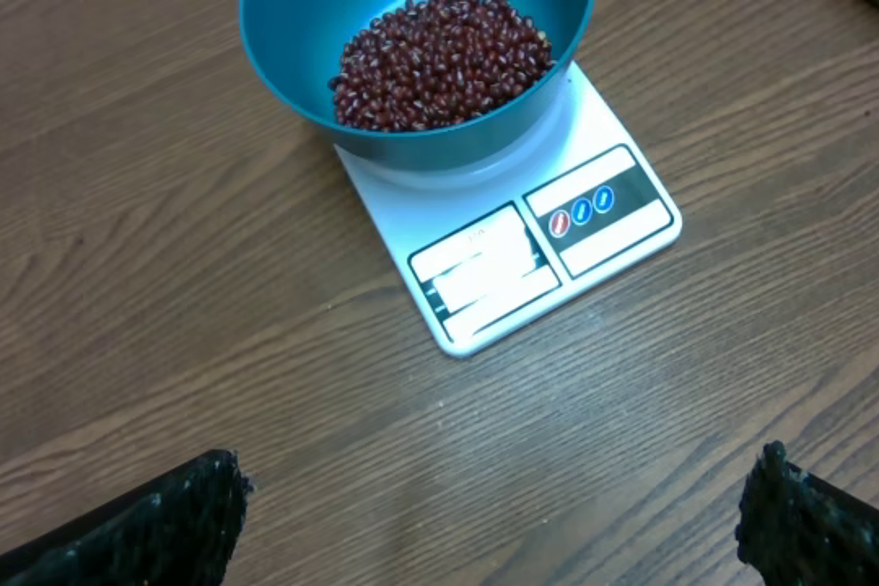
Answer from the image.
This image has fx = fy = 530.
Operator: Work out where to send the fingers, relative to themselves, to reach the blue bowl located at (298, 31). Roughly is fine.
Robot: left 0.11 meters / up 0.07 meters / forward 0.24 meters
Operator: How far would my fingertips travel in a straight line to get to the small white rectangular scale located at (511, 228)? Roughly is fine.
Robot: 0.21 meters
